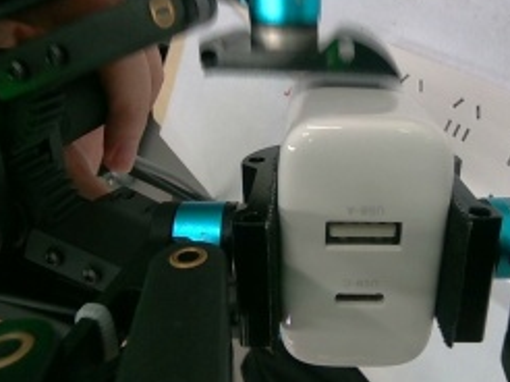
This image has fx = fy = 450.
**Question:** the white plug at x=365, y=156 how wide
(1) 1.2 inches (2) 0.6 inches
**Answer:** 1

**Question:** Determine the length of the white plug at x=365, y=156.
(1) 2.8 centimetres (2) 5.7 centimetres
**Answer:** 2

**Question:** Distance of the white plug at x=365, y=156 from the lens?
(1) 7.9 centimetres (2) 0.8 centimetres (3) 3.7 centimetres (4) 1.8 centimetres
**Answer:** 1

